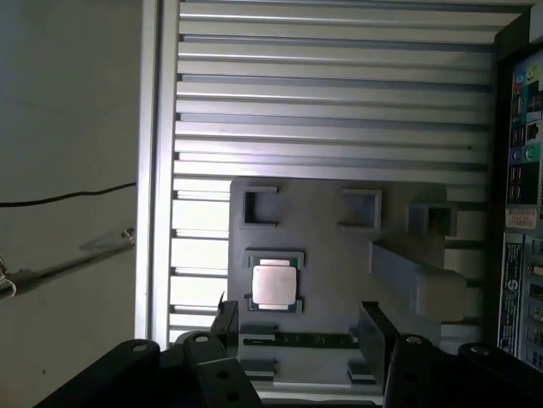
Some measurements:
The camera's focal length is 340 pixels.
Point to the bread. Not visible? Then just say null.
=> null
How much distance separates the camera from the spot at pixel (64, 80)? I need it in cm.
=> 118.2
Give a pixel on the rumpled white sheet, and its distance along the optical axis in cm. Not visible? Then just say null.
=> null
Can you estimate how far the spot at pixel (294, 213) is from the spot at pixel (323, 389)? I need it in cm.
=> 18.9
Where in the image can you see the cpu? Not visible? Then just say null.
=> (274, 284)
